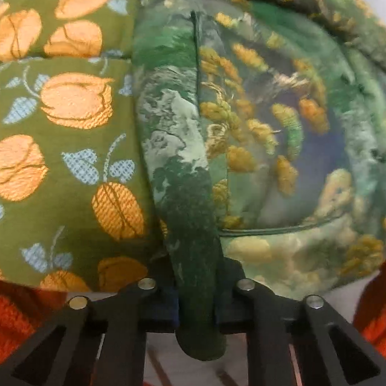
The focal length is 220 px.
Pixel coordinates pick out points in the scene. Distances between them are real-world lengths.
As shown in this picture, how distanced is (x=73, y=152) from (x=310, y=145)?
159 mm

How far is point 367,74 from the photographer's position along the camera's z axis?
9.35 inches

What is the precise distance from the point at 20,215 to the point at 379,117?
39.9 centimetres

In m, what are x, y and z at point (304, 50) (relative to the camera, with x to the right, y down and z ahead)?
(0.118, -0.148, 0.179)

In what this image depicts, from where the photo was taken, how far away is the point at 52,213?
0.10 metres

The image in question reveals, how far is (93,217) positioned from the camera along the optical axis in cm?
10.5

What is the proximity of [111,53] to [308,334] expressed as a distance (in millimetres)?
194

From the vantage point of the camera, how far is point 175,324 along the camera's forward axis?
2.62 inches

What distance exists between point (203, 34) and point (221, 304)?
0.467ft

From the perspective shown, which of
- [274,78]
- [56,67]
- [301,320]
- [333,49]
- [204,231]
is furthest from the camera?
[333,49]

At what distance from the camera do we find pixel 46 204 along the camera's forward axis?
0.10m

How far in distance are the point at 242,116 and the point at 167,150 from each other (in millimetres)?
61

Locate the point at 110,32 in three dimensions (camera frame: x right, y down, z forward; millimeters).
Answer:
(-64, -123, 132)

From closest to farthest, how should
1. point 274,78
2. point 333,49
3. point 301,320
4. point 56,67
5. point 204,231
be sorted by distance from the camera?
point 301,320 → point 204,231 → point 56,67 → point 274,78 → point 333,49

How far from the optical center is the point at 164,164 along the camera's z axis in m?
0.09

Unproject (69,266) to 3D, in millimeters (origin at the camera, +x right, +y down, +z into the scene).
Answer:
(-65, 40, 102)

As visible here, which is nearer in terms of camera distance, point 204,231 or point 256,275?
point 204,231

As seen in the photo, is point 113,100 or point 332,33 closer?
point 113,100

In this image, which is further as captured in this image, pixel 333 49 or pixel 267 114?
pixel 333 49

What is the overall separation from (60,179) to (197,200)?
0.229 feet

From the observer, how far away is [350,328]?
5.0 centimetres

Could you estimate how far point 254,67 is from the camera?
0.14 metres

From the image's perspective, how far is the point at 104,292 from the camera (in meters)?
0.11
